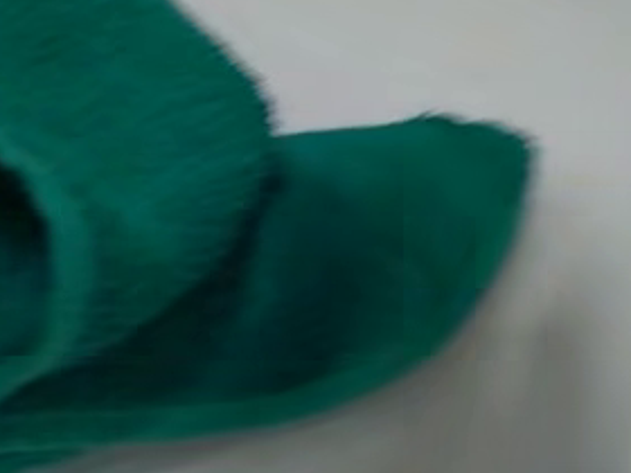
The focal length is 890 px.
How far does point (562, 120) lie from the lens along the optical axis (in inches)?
13.31

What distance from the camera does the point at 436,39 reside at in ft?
1.239

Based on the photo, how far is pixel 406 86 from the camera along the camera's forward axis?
1.116 ft

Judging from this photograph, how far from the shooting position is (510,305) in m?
0.252

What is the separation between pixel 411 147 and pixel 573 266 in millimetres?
61

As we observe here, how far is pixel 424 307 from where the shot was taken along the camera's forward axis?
23.9cm

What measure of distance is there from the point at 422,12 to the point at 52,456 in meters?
0.278

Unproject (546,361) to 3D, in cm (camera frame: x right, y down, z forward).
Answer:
(5.9, 3.2, 23.6)

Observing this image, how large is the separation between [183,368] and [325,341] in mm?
37

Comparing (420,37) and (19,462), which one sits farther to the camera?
(420,37)

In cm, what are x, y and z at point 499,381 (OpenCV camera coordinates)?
(4.5, 3.6, 22.8)

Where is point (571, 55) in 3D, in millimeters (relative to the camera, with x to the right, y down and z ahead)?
(110, -79, 386)

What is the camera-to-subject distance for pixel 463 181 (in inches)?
10.97

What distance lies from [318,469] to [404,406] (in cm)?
2.9

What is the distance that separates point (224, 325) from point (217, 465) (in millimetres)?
36

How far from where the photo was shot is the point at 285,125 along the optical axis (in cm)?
30.5

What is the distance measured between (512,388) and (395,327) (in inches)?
1.26

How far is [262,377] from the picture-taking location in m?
0.211

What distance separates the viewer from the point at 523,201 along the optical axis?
28.8cm
